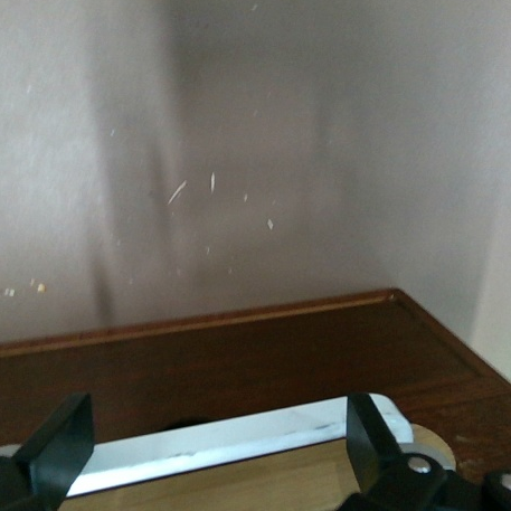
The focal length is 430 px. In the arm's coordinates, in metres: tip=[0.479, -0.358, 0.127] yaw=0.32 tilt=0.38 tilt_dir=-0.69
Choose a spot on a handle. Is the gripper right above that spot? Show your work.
Handle: at (221, 445)
Spot straight below the gripper: (187, 262)
Offset right in the picture ≈ -0.001 m
Offset up in the picture ≈ -0.011 m
Picture right, in the arm's axes = (cos(yaw), sin(yaw)) = (cos(0.32), sin(0.32)) = (0.949, 0.315)
Picture up, in the arm's axes = (-sin(yaw), cos(yaw)) = (-0.315, 0.949)
Move = offset right × picture right + offset up × picture up = -0.001 × (0.949, 0.315) + (-0.011) × (-0.315, 0.949) = (0.003, -0.011) m
Target = tip + move = (0.479, -0.358) + (0.003, -0.011) = (0.482, -0.369) m
Length of the move = √(0.003² + (-0.011)²) = 0.011 m
Lined up (within 0.02 m)? 0.011 < 0.02, so yes
